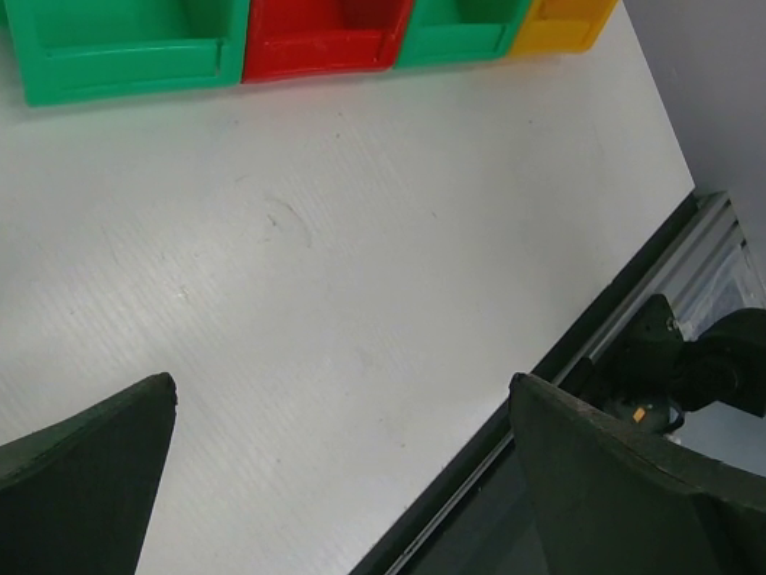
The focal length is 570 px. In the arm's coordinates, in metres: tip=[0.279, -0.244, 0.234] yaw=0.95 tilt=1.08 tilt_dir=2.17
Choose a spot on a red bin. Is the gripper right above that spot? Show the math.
Red bin: at (322, 19)
Going straight down, the gripper lands at: (147, 378)
Error right in the picture ≈ 0.111 m
Error up in the picture ≈ 0.256 m
Picture right, in the arm's axes = (cos(yaw), sin(yaw)) = (cos(0.95), sin(0.95)) = (0.582, 0.813)
Picture up, in the arm's axes = (-sin(yaw), cos(yaw)) = (-0.813, 0.582)
Move = error right × picture right + error up × picture up = 0.111 × (0.582, 0.813) + 0.256 × (-0.813, 0.582) = (-0.144, 0.239) m
Goal = tip + move = (0.279, -0.244) + (-0.144, 0.239) = (0.135, -0.005) m
Length of the move = √((-0.144)² + 0.239²) = 0.279 m
Lined up (within 0.02 m)? 0.279 ≥ 0.02, so no
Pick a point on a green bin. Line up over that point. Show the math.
Green bin: at (100, 31)
Going straight down, the gripper lands at: (147, 378)
Error right in the picture ≈ -0.035 m
Error up in the picture ≈ 0.201 m
Picture right, in the arm's axes = (cos(yaw), sin(yaw)) = (cos(0.95), sin(0.95)) = (0.582, 0.813)
Picture up, in the arm's axes = (-sin(yaw), cos(yaw)) = (-0.813, 0.582)
Move = error right × picture right + error up × picture up = -0.035 × (0.582, 0.813) + 0.201 × (-0.813, 0.582) = (-0.184, 0.089) m
Goal = tip + move = (0.279, -0.244) + (-0.184, 0.089) = (0.095, -0.155) m
Length of the move = √((-0.184)² + 0.089²) = 0.204 m
Lined up to begin with (within 0.02 m)? 0.204 ≥ 0.02, so no
